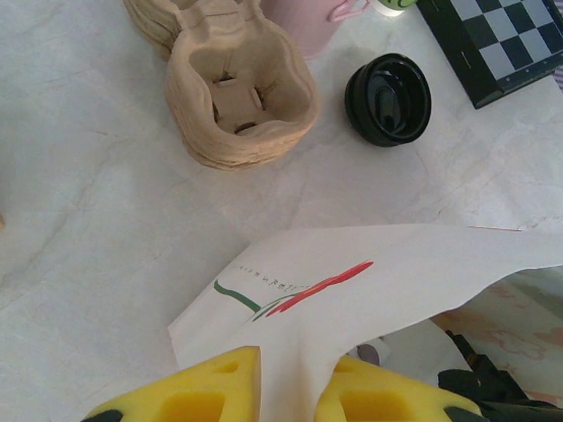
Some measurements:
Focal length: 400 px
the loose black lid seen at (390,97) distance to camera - 16 inches
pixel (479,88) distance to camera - 19 inches
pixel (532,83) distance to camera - 22 inches
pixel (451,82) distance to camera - 20 inches
